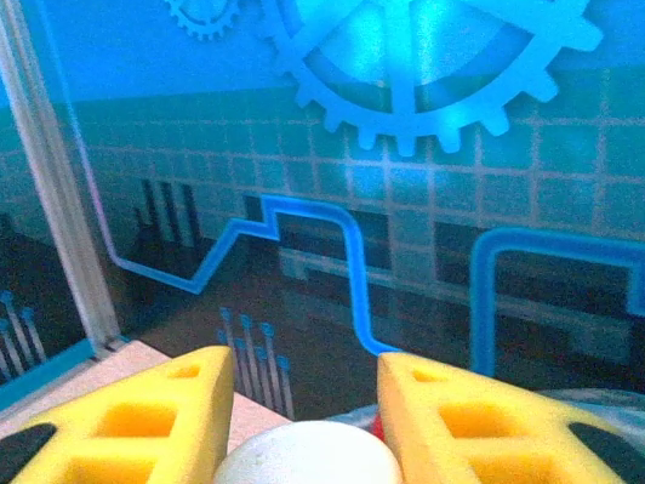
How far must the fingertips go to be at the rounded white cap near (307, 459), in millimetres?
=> 18 mm
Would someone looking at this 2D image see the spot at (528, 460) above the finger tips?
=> no
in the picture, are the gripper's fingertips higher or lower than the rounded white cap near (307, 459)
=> higher
